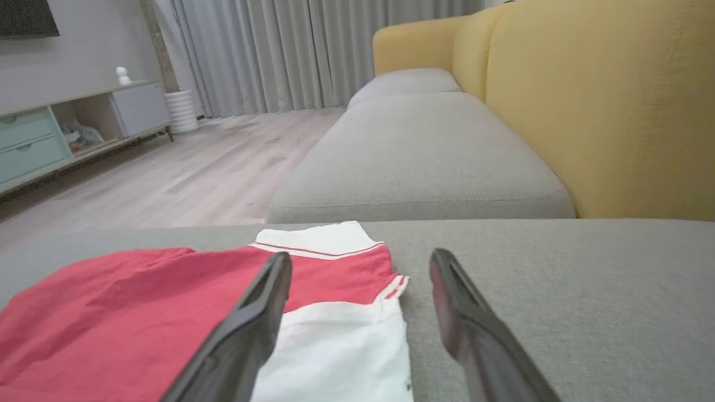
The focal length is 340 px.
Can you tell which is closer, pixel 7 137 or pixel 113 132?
pixel 7 137

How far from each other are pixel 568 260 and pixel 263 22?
3818 millimetres

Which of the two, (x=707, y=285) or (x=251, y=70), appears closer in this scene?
(x=707, y=285)

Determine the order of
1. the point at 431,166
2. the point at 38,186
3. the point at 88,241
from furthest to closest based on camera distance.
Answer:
the point at 38,186 > the point at 431,166 > the point at 88,241

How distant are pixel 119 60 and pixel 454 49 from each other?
260.8 cm

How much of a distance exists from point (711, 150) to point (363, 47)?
3.394 meters

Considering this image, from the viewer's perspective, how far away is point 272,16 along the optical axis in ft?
11.369

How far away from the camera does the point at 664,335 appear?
228 millimetres

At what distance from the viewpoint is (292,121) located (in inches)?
125.59

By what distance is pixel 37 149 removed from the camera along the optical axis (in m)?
1.850

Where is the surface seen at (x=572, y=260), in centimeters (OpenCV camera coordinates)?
(20.4, 5.7, 31.9)

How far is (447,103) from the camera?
1.227 m

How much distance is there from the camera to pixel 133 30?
300.2 cm

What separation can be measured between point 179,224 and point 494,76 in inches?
53.78

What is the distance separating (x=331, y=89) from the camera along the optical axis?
3669 mm

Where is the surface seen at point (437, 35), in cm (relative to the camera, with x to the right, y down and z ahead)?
(57.7, -118.9, 259.0)

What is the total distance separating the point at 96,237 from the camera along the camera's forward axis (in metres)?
0.510
